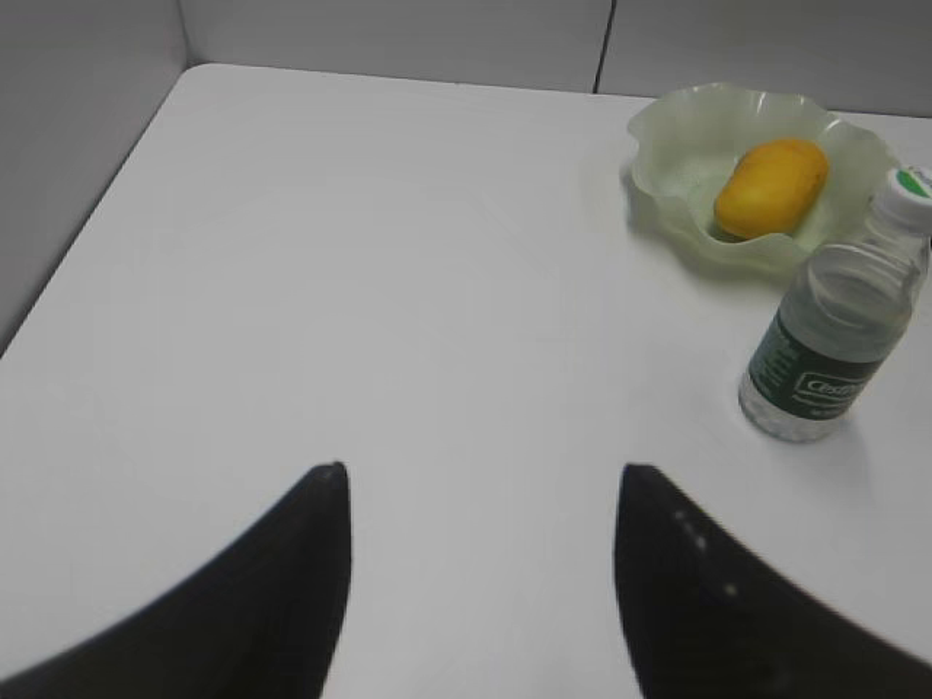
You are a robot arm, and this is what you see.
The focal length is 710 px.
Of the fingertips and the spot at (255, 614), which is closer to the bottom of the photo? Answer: The spot at (255, 614) is nearer the bottom of the photo than the fingertips.
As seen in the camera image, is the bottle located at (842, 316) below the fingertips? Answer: No.
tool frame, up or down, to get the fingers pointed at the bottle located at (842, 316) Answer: In the tool frame, the vertical direction toward the bottle located at (842, 316) is down.
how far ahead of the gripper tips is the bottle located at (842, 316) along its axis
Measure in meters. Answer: The axial distance from the jaws to the bottle located at (842, 316) is 0.241 m.
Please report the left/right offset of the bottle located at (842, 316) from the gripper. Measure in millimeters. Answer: Relative to the jaws, the side-to-side position of the bottle located at (842, 316) is 185 mm right.
